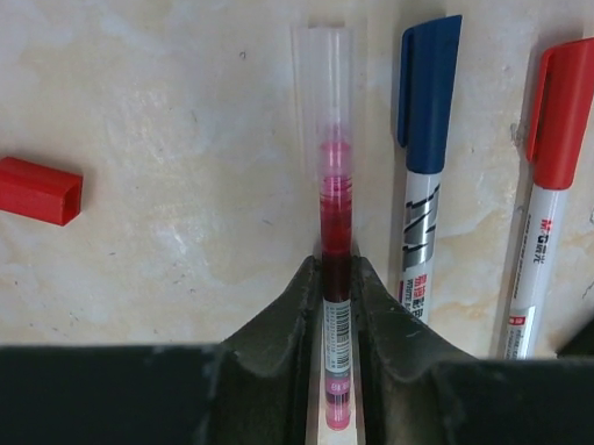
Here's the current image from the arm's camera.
### Which way should the red cap at pixel (569, 67) slide to get closer to the centre of the photo, right or left?
left

### If a vertical line swept across the image from left to right, which would it hit last: the dark blue plastic cap at pixel (429, 42) or the red cap at pixel (569, 67)?
the red cap

